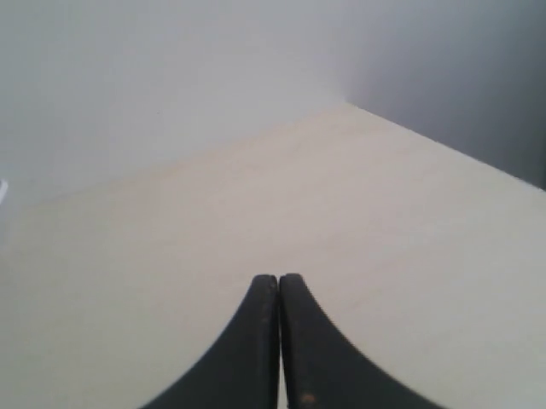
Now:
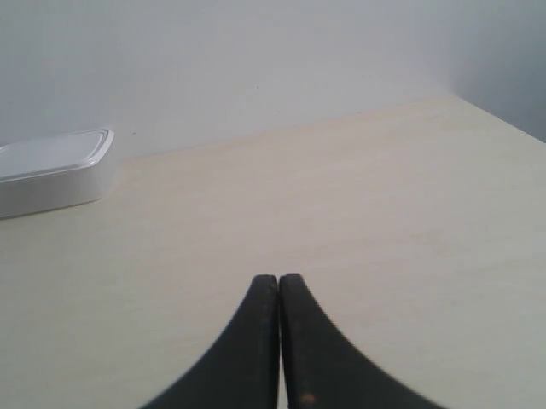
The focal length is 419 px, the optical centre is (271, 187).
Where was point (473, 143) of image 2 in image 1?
[367, 149]
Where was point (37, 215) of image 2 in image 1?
out of view
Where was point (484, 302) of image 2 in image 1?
[385, 297]
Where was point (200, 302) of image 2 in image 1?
[113, 350]
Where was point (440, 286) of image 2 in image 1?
[346, 289]
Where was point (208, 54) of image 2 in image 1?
[101, 90]
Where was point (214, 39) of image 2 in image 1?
[105, 75]
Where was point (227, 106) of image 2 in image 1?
[130, 141]
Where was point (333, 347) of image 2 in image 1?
on the gripper
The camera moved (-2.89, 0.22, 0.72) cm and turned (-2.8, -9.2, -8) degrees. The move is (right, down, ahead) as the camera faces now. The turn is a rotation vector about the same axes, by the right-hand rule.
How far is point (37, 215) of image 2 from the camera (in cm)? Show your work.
Match in image 1: out of view, so can't triangulate
Estimated depth: about 58.2 cm
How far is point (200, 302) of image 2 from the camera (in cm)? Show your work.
Match in image 1: (113, 350)
Lens distortion: small
With the camera's turn undone = (113, 350) rotated by (2.8, 9.2, 8) degrees = (170, 302)
Parallax in x = 170 - 200 = -30 px
Pixels from centre = 170 - 271 = -101 px
Depth = (focal length * move right - pixels from centre * move ahead) / parallax = (419 * (-2.89) - (-101) * 0.72) / (-30) = (-1210.91 - (-72.72)) / (-30) = -1138.19 / (-30) = 37.9 cm
